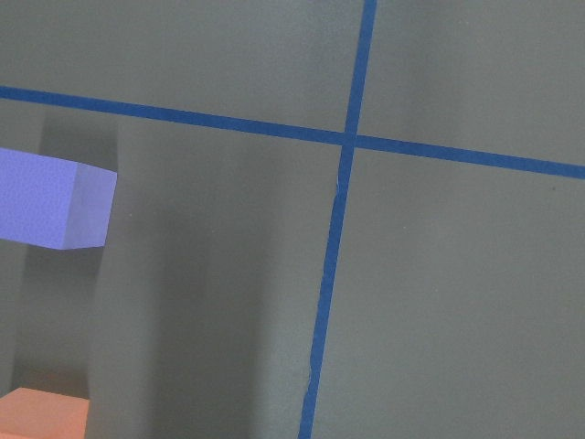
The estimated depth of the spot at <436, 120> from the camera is 33.4 centimeters.
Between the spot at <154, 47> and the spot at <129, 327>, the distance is 22.9 centimeters.
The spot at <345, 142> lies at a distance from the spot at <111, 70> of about 19.9 centimeters.
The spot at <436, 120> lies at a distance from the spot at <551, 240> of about 13.1 centimeters.
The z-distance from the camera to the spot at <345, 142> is 33.7 centimeters.
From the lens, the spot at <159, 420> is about 34.3 centimeters away.
